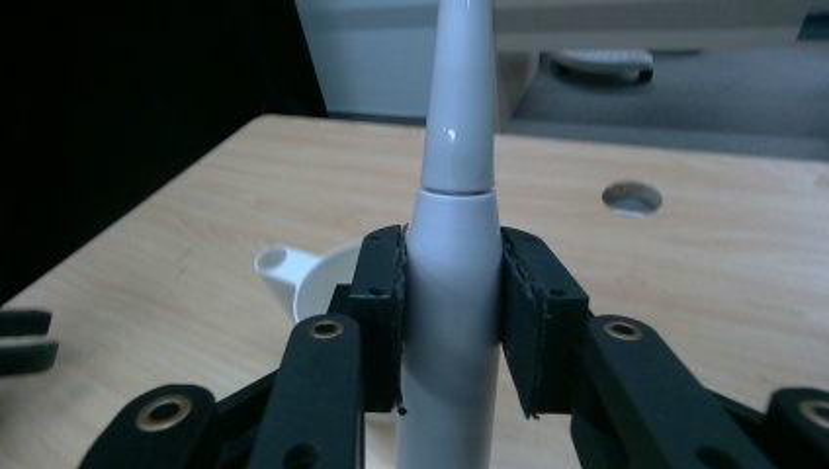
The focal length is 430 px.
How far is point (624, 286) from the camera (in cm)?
31.6
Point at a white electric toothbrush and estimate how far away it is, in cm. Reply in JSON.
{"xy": [452, 239], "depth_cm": 8.8}
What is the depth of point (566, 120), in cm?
157.5
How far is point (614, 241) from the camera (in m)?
0.351
